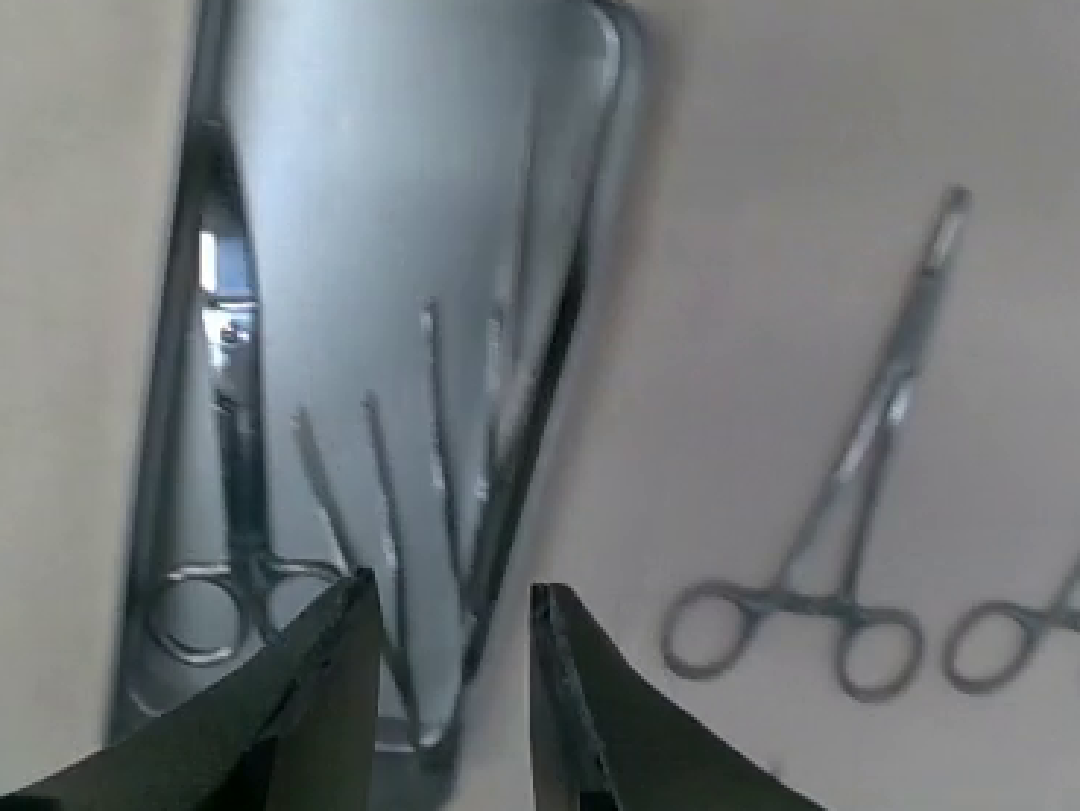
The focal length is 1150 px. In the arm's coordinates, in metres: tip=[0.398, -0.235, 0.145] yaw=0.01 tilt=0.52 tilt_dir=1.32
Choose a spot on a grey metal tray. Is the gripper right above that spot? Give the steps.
Grey metal tray: at (387, 86)
Where the gripper would land: (396, 339)
Error right in the picture: about 0.000 m
Error up in the picture: about 0.057 m
Picture right, in the arm's axes = (cos(yaw), sin(yaw)) = (cos(0.01), sin(0.01)) = (1.000, 0.010)
Picture up, in the arm's axes = (-sin(yaw), cos(yaw)) = (-0.010, 1.000)
Move = error right * picture right + error up * picture up = 0.000 * (1.000, 0.010) + 0.057 * (-0.010, 1.000) = (-0.001, 0.057) m
Goal = tip + move = (0.398, -0.235) + (-0.001, 0.057) = (0.397, -0.178) m
Distance to move = sqrt((-0.001)^2 + 0.057^2) = 0.057 m
Lined up (within 0.02 m)? 0.057 >= 0.02, so no
